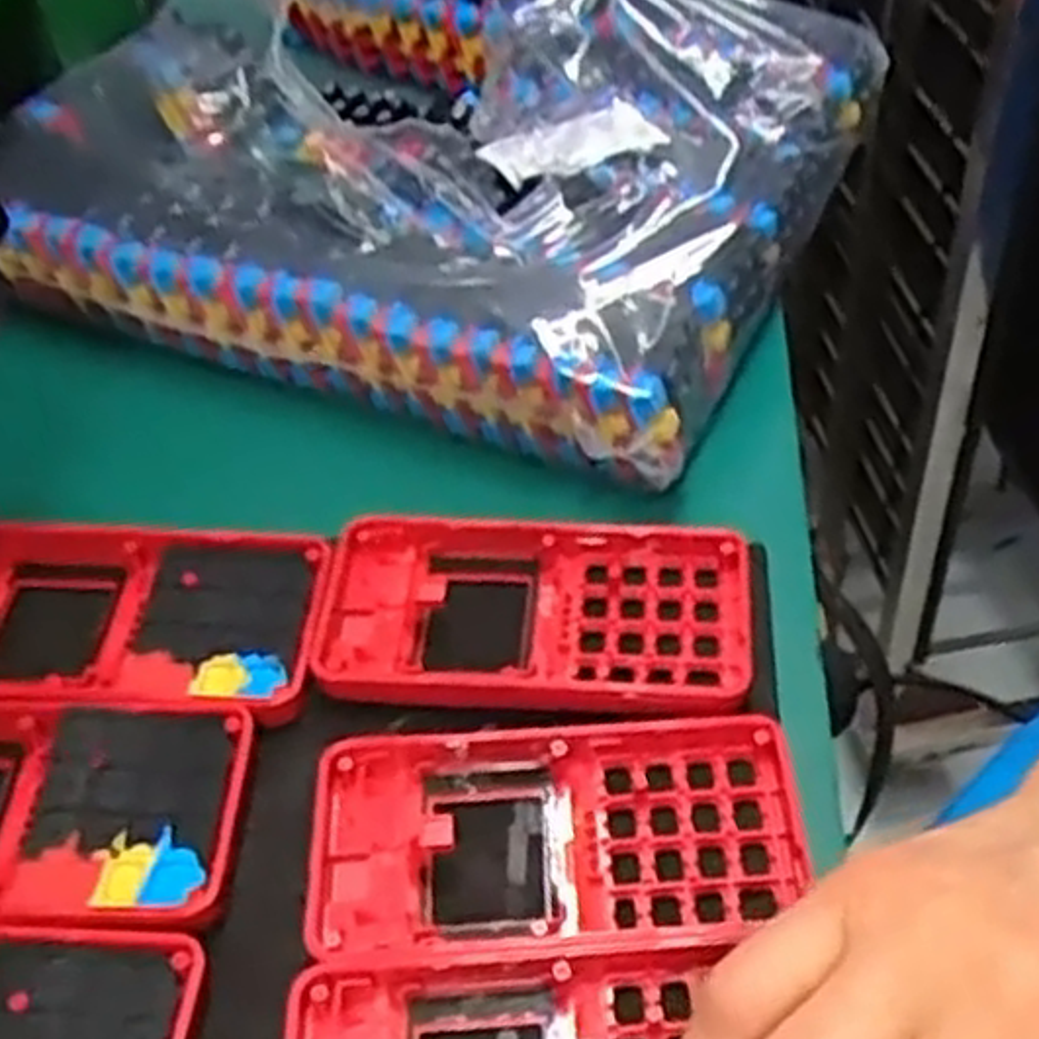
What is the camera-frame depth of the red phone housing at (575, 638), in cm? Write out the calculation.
Edge pixels: (317, 609), (752, 623)
True size parallel to the image plane ≈ 12.6 cm
Size in the image = √((752 − 317)² + (623 − 609)²) = 435 px
Focal length ≈ 1320 px
Distance from the camera = focal length × true size ÷ size in the image = 1320 × 12.6 ÷ 435 = 38.2 cm
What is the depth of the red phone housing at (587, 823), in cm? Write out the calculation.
Edge pixels: (307, 849), (803, 823)
True size parallel to the image plane ≈ 12.5 cm
Size in the image = √((803 − 307)² + (849 − 823)²) = 497 px
Distance from the camera = focal length × true size ÷ size in the image = 1320 × 12.5 ÷ 497 = 33.2 cm
